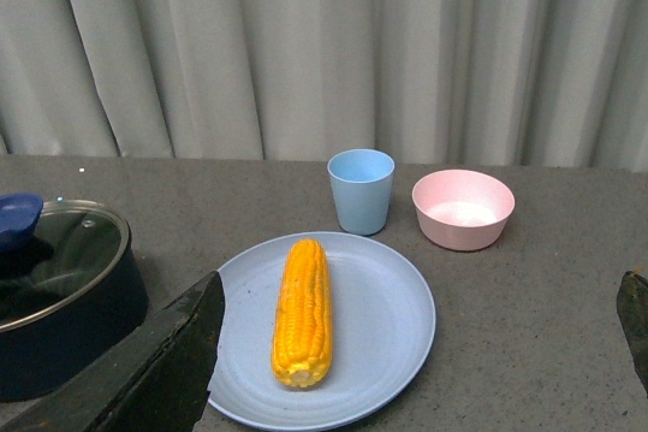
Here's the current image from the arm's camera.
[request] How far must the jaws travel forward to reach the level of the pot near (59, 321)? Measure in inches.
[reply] About 7.3 inches.
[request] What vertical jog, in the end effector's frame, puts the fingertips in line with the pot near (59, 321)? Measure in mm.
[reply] Down by 212 millimetres.
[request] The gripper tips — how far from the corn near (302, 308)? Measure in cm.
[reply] About 32.6 centimetres.
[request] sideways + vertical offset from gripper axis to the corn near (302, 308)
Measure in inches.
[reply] Left by 2.7 inches / down by 9.1 inches.
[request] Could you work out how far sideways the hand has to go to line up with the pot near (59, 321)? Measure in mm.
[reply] Left by 251 millimetres.
